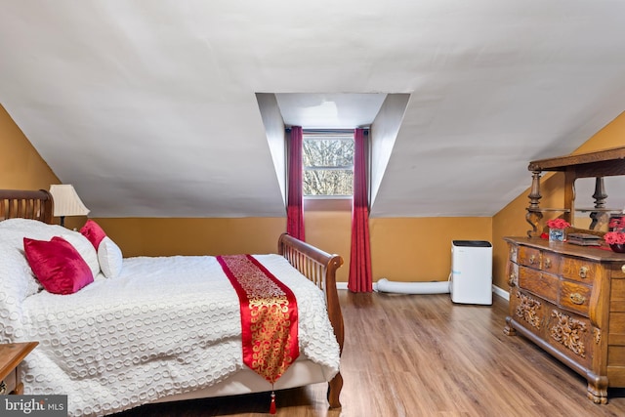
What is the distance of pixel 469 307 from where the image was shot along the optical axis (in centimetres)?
386

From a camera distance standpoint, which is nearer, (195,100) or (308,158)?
(195,100)

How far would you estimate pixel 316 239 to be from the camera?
455cm

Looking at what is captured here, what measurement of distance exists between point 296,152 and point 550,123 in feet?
8.54

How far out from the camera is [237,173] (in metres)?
3.62

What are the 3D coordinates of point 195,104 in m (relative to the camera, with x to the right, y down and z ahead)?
(-0.89, -0.79, 2.72)

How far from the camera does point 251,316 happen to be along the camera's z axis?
1849 mm

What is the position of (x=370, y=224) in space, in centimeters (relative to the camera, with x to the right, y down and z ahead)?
(73, 20, 452)

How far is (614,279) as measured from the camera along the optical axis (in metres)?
2.08

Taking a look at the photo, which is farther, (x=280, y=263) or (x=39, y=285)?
(x=280, y=263)

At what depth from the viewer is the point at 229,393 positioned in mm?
1896

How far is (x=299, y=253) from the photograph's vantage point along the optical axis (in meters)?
2.73

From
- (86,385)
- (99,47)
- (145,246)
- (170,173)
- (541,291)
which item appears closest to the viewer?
(86,385)

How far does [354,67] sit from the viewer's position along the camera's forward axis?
2348mm

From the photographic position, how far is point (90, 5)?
6.33 feet

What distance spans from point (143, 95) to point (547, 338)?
3.40m

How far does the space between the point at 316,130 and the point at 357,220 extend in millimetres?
1247

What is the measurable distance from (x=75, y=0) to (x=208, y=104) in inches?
38.8

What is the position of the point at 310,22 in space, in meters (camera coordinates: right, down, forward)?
(-0.01, -1.02, 1.96)

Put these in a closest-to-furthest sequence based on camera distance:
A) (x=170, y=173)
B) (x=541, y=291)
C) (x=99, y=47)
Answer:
(x=99, y=47), (x=541, y=291), (x=170, y=173)

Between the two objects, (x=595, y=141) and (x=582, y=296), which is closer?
(x=582, y=296)

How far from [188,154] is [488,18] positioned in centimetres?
259

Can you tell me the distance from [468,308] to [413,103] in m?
2.36
